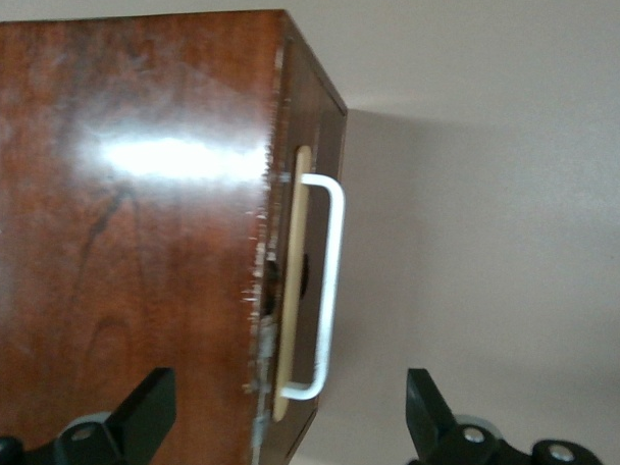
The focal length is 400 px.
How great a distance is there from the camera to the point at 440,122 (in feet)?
1.34

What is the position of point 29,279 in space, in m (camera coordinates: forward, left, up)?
(0.290, 0.206, -0.035)

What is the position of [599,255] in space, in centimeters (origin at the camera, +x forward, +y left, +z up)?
(37.0, -27.6, -2.2)

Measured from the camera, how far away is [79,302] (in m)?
0.28

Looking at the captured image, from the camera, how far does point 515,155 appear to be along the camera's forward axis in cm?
39.0

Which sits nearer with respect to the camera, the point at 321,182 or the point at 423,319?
the point at 321,182

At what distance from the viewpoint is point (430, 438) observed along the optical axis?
0.12m

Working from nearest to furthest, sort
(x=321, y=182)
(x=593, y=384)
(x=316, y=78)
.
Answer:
(x=321, y=182), (x=316, y=78), (x=593, y=384)

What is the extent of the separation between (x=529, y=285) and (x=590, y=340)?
75 millimetres

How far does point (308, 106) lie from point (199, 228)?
0.12m

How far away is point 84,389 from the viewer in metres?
0.28

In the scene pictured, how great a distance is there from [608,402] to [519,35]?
0.37 metres

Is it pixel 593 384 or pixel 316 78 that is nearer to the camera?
pixel 316 78

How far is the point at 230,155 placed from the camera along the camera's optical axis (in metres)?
0.24

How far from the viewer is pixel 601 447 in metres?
0.37

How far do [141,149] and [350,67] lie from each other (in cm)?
26.6

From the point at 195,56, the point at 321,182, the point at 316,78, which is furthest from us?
the point at 316,78

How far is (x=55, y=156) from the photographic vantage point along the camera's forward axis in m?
0.28

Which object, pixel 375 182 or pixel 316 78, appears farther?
pixel 375 182

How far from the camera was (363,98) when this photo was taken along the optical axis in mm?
432

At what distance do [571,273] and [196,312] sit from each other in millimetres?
350

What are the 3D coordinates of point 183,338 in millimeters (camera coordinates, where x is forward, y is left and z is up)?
(254, 82, -68)

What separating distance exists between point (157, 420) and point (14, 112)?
0.27 metres
